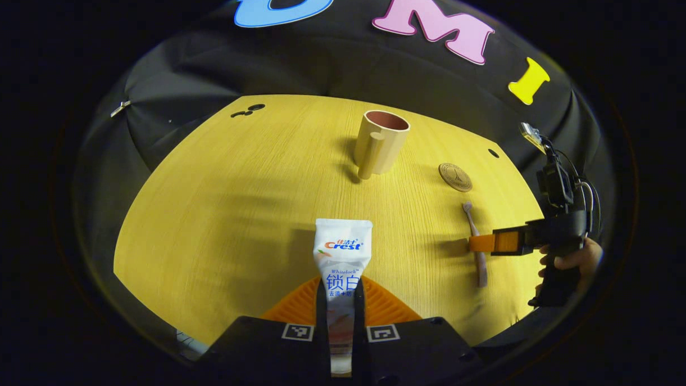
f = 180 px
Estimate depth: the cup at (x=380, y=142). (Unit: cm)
around 24 cm

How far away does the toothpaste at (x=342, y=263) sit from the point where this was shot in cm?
around 13 cm

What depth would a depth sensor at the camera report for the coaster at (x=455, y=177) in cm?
around 35 cm

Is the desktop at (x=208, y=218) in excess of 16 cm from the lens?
yes

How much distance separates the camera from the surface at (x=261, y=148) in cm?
around 32 cm

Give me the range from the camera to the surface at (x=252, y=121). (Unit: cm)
around 39 cm

